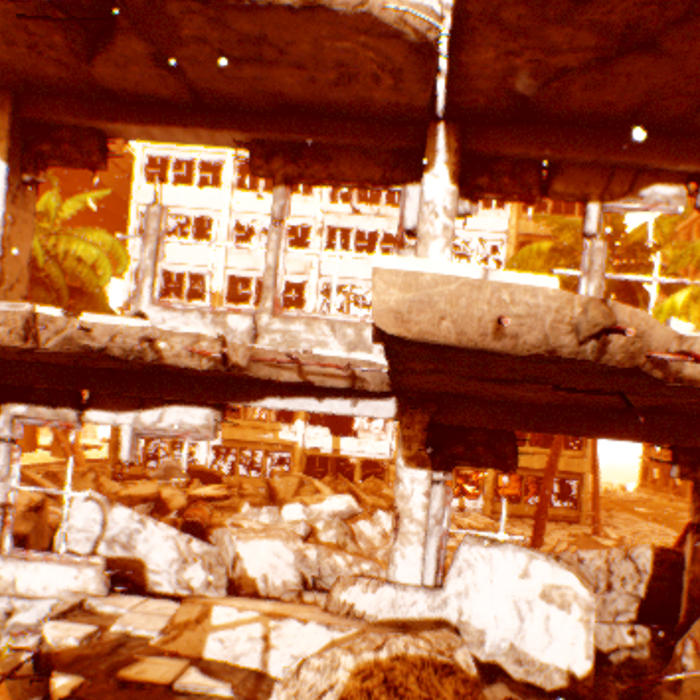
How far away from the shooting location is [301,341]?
23.7 feet

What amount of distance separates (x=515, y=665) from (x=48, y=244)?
78.9 feet

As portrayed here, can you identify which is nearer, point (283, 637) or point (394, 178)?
point (283, 637)

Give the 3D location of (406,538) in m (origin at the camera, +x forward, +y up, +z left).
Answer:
(6.65, -2.08, -0.62)

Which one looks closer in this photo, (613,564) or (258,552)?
(613,564)

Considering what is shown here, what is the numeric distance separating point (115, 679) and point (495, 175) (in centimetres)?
626

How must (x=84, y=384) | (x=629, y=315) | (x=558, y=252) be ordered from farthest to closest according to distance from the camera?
1. (x=558, y=252)
2. (x=84, y=384)
3. (x=629, y=315)

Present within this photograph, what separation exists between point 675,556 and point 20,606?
7.78 m

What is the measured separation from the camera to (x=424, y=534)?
261 inches

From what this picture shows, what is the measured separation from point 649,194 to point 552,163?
1.12 meters

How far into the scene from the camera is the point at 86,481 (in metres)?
14.1

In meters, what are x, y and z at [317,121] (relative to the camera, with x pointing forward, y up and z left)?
(7.40, 2.45, 0.33)

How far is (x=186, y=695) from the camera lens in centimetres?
481

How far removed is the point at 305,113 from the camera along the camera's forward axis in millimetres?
7419

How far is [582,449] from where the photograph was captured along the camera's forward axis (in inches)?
1244

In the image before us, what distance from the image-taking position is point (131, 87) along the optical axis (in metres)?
7.08

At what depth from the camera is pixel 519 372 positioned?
154 inches

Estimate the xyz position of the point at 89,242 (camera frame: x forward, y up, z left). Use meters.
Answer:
(24.75, 3.78, 9.54)

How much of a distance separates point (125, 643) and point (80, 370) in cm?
304

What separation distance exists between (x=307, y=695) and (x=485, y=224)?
3143cm

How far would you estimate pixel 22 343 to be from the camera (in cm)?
530

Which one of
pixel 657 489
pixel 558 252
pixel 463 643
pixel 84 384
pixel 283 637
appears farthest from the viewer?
pixel 657 489

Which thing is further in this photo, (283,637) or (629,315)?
(283,637)
